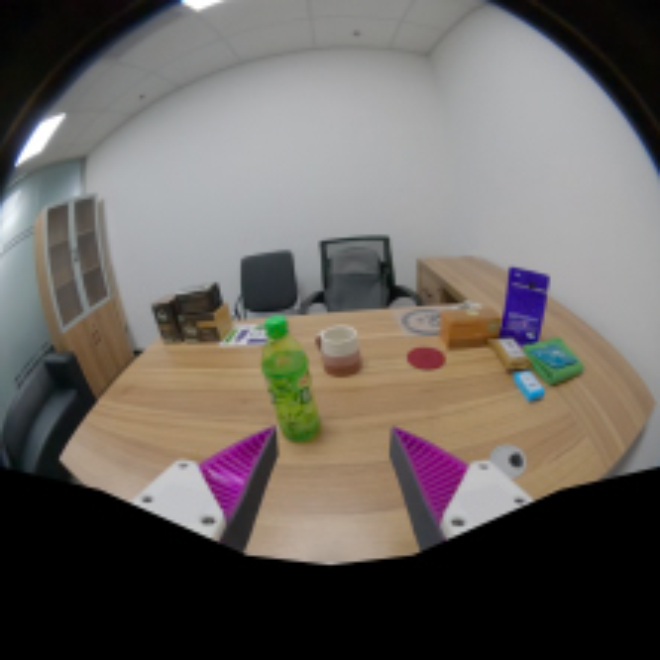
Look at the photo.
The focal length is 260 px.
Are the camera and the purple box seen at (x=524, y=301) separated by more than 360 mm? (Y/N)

Y.

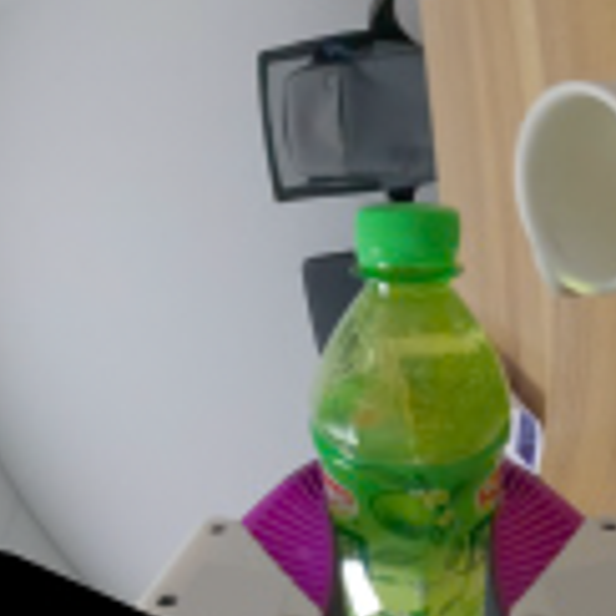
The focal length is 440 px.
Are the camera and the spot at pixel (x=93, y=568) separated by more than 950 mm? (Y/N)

Y.

